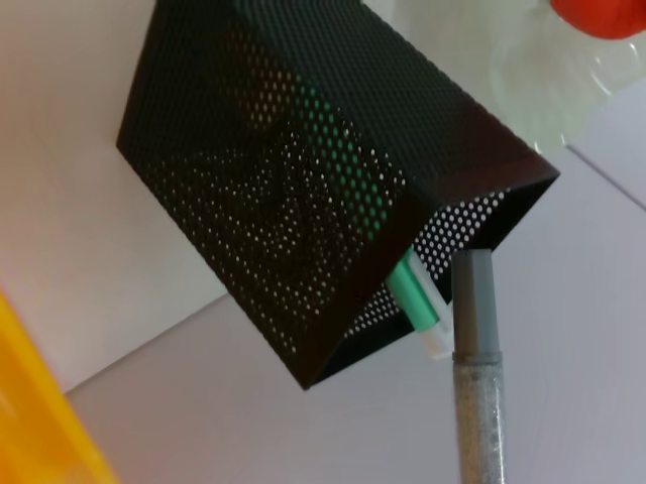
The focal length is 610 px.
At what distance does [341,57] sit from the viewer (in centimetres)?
17.2

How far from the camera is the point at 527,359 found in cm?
34.5

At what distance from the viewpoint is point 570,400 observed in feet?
1.094

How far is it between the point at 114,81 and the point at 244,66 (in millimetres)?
54

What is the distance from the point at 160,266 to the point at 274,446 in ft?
0.352

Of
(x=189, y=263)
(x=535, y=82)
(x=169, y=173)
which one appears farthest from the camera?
(x=535, y=82)

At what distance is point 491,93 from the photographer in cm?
34.4

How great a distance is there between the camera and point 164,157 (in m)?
0.197

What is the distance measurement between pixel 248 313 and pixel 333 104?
6.9cm

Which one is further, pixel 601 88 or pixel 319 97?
pixel 601 88

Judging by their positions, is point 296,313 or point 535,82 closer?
point 296,313

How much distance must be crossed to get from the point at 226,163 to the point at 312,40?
0.139ft

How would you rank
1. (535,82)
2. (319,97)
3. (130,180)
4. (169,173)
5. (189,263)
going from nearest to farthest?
1. (319,97)
2. (169,173)
3. (130,180)
4. (189,263)
5. (535,82)

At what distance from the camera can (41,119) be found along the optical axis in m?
0.187

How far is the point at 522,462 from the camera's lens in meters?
0.314

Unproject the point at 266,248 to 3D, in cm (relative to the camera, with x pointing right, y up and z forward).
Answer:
(-1.8, -0.1, 17.2)

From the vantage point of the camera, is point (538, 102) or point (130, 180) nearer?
point (130, 180)

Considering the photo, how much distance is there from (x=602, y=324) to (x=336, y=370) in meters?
0.237

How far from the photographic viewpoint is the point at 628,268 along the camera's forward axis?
15.10 inches

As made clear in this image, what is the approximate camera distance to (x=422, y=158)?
150mm

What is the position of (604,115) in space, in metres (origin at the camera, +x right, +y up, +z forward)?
(0.204, 0.095, 0.459)

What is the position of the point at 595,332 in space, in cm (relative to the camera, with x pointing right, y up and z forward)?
(15.4, -5.2, 35.7)

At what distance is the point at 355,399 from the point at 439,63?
7.15 inches
